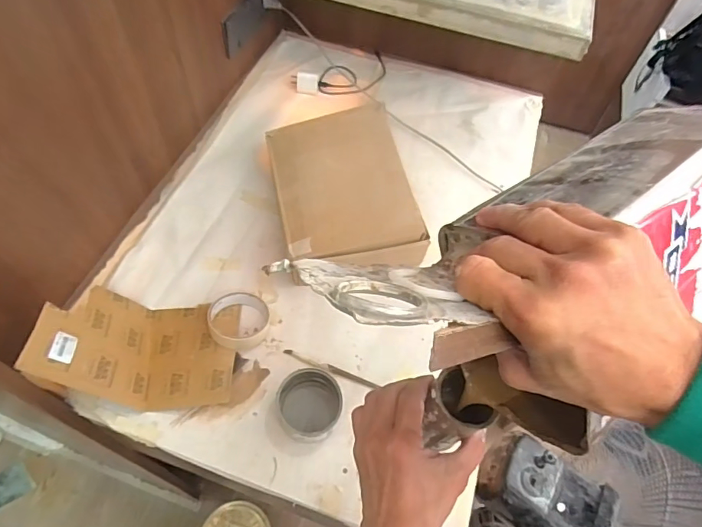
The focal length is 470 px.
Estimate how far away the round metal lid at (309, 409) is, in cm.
60.0
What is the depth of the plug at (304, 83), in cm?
96.5
